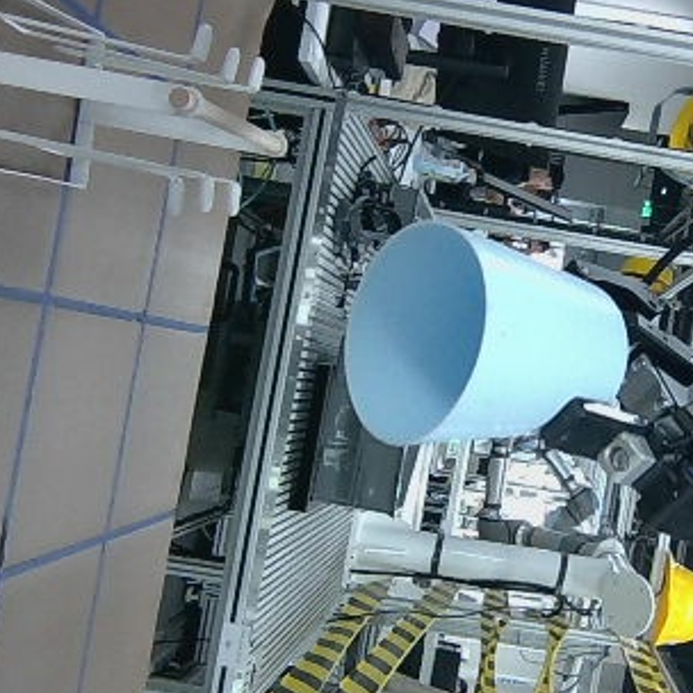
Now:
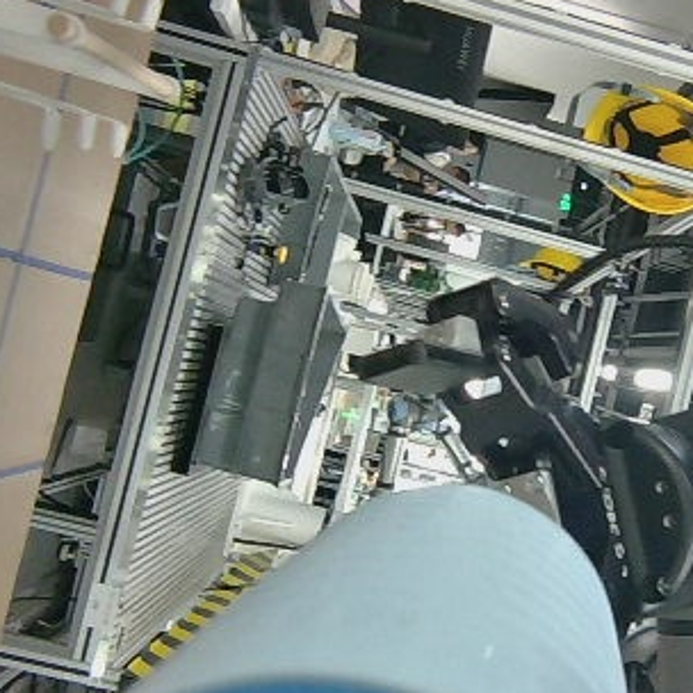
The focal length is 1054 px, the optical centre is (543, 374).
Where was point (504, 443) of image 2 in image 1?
moved
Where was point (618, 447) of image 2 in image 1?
moved
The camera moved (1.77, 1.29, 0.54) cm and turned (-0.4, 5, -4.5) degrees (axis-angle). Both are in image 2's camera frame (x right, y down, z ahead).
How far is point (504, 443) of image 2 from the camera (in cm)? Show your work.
Match in image 1: it moved, so can't triangulate
Depth ≈ 37.7 cm
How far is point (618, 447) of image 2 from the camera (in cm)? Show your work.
Match in image 1: it moved, so can't triangulate
Depth ≈ 38.5 cm
